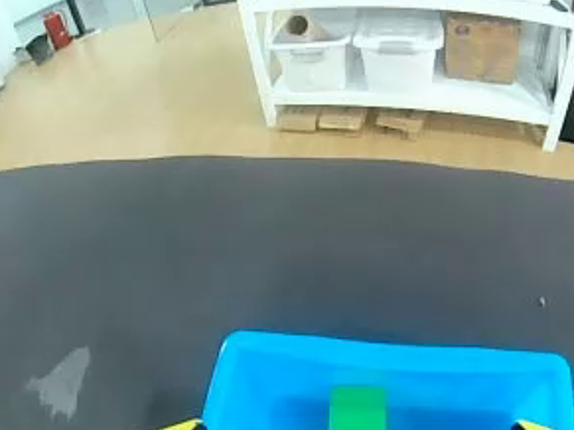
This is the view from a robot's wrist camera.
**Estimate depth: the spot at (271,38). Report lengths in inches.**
57.1 in.

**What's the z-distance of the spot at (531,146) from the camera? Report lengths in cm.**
133.6 cm.

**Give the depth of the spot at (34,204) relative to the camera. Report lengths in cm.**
47.1 cm.

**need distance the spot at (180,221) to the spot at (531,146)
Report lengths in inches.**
55.1 in.

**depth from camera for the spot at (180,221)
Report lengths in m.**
0.372 m.

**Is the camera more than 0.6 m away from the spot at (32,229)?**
No.

